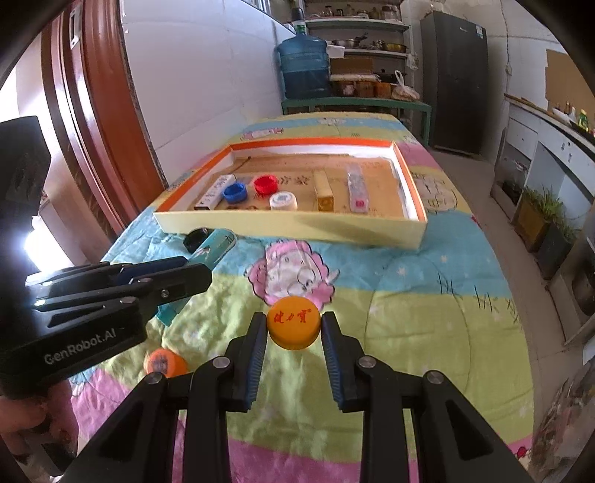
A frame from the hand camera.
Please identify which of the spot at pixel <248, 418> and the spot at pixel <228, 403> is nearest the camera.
spot at pixel <228, 403>
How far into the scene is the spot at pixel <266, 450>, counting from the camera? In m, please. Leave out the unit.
0.096
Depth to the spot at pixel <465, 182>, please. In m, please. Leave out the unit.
1.257
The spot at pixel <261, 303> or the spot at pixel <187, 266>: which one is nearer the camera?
spot at pixel <187, 266>
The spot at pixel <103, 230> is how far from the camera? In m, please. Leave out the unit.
0.408
